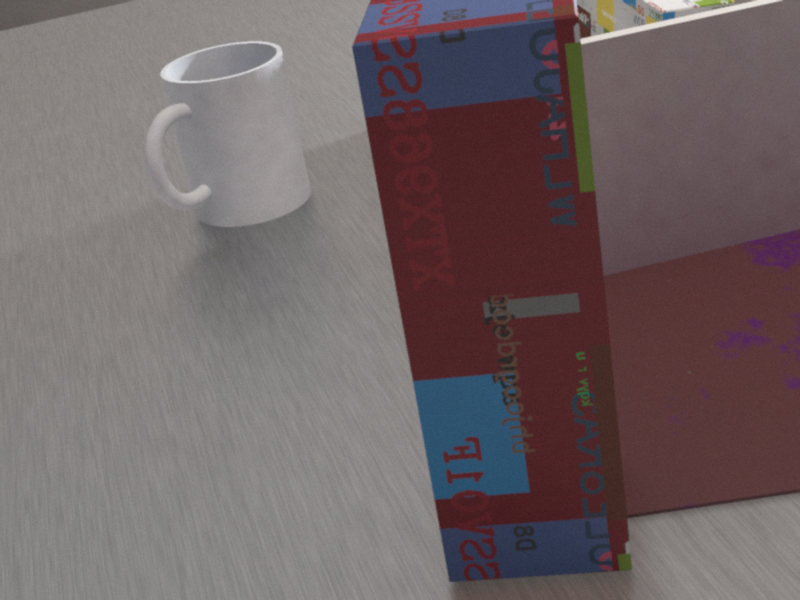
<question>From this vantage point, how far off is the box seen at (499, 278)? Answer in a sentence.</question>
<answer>That's 399 mm.</answer>
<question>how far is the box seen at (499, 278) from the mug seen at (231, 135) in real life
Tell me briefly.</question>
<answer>Estimated: 386 mm.</answer>
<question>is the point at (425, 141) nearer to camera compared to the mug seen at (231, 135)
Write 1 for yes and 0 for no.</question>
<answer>1</answer>
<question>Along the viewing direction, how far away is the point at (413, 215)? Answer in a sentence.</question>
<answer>The camera is 391 mm from the point at (413, 215).</answer>
